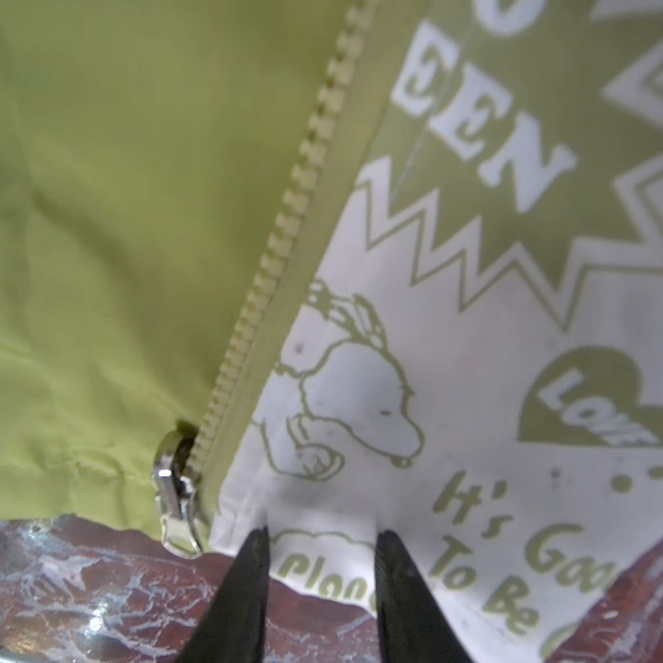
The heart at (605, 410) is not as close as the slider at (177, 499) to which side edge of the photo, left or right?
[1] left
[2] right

1

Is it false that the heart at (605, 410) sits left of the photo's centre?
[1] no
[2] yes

2

